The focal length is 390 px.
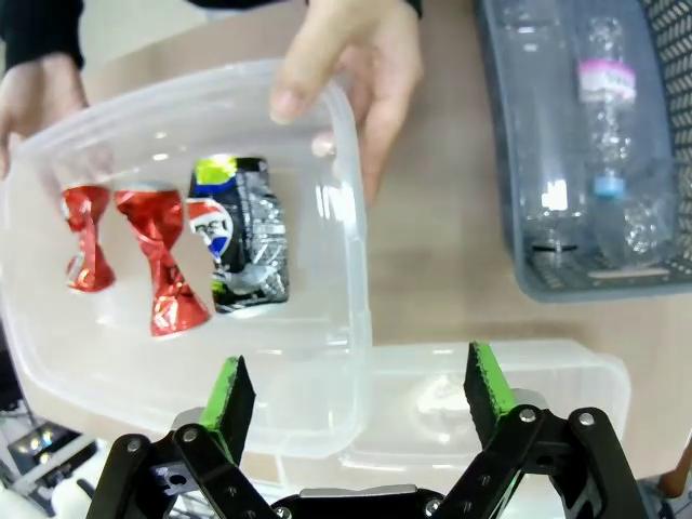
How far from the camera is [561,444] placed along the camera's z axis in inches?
3.31

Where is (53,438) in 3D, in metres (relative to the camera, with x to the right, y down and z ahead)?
(-1.652, 0.961, 1.619)

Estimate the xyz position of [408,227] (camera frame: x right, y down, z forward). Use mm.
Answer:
(59, -39, 375)

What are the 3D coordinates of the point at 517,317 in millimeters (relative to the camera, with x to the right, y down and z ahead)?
(172, 50, 368)

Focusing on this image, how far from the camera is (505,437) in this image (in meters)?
0.086

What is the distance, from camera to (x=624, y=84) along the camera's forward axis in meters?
0.256

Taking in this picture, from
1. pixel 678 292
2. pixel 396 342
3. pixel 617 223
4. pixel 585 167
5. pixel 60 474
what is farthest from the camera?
pixel 60 474

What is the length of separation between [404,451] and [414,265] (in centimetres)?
22.3

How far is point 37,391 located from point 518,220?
875 mm

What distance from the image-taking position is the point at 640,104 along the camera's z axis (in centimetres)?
29.5

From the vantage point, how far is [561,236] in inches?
12.37

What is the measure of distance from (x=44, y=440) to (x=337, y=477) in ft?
7.021

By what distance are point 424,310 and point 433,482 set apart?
22.6cm

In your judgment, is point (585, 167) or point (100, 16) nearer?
point (585, 167)

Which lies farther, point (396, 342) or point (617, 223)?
point (396, 342)

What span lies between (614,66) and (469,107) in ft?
0.487

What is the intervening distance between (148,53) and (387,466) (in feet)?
1.953

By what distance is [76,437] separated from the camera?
163.4 cm

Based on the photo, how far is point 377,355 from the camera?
40.8 cm

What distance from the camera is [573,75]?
0.308 metres

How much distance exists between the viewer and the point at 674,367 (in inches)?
13.15

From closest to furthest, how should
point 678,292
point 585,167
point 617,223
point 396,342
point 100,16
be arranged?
1. point 678,292
2. point 617,223
3. point 585,167
4. point 396,342
5. point 100,16

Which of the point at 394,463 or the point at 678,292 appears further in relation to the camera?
the point at 394,463
